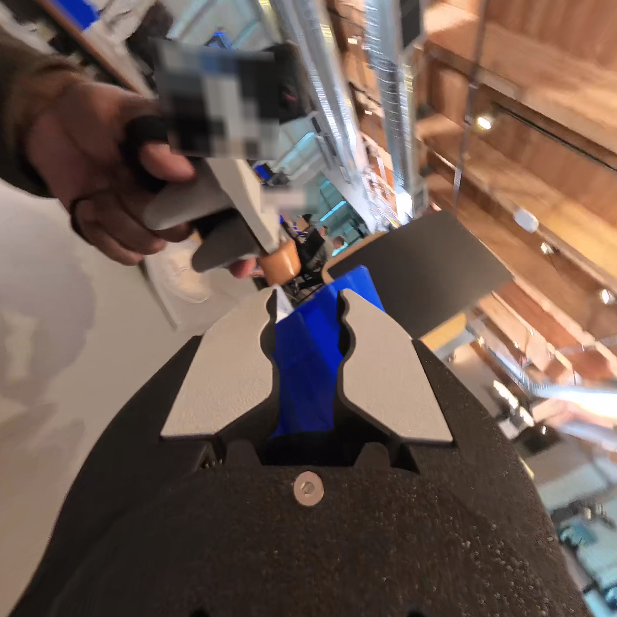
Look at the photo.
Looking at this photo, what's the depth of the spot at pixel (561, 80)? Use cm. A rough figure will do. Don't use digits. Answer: two hundred one centimetres
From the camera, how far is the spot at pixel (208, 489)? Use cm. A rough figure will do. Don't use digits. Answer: five centimetres
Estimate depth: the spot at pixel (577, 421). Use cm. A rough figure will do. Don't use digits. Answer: four hundred fifty-eight centimetres
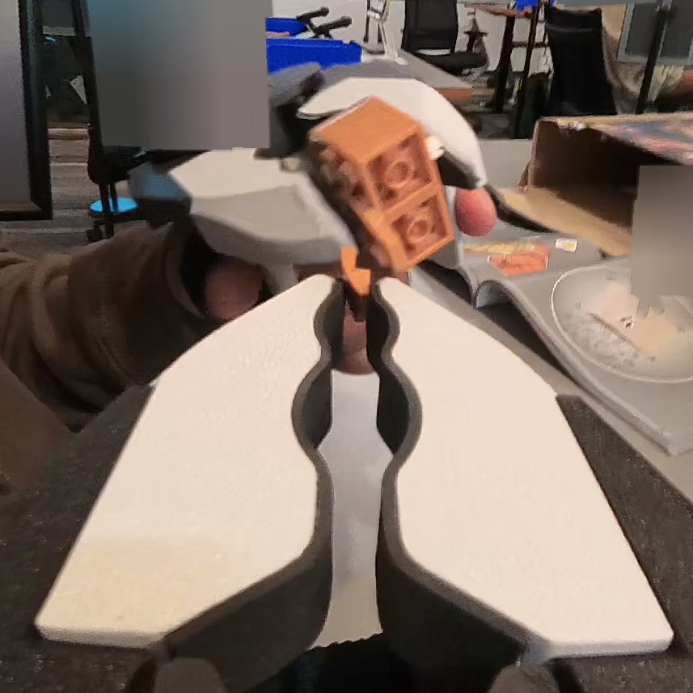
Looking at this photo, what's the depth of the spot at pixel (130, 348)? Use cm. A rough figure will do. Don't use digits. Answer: thirty-two centimetres
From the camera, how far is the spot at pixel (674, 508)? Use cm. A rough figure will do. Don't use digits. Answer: eight centimetres
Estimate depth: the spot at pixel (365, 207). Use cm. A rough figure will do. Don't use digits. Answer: fourteen centimetres
